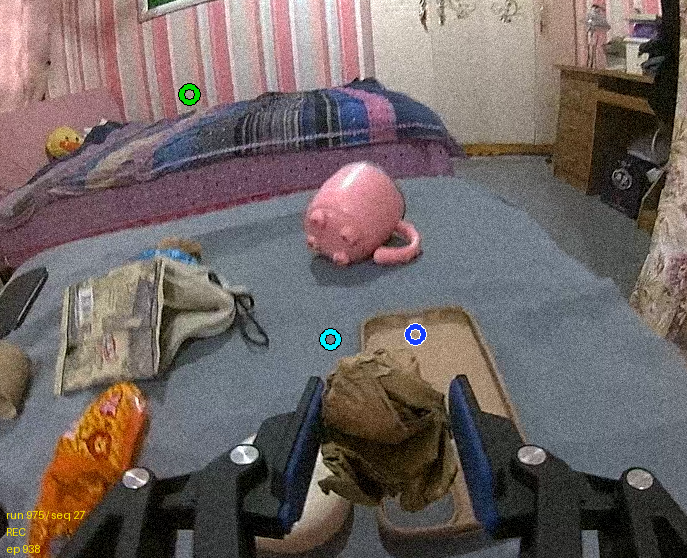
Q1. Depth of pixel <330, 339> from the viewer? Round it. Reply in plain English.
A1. Seen from the camera, pixel <330, 339> lies at a depth of 10 in.

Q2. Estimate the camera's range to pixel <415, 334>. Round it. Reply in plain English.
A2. Pixel <415, 334> has a depth from the camera of 9 in.

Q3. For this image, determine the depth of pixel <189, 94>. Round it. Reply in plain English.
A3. Pixel <189, 94> is at a depth of 108 in.

